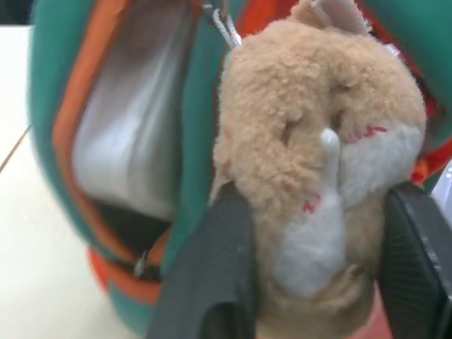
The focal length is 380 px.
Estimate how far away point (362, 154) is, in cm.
7.8
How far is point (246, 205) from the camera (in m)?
0.07
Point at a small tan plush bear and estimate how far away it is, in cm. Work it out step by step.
Location: (322, 119)
Edges: (213, 154), (408, 176)
Size in the image = √((408 - 213)² + (176 - 154)²) = 196 px
Real size ≈ 4.2 cm
Distance from the camera = focal length · real size / size in the image = 380 · 4.2 / 196 = 8.1 cm
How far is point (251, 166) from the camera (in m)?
0.08
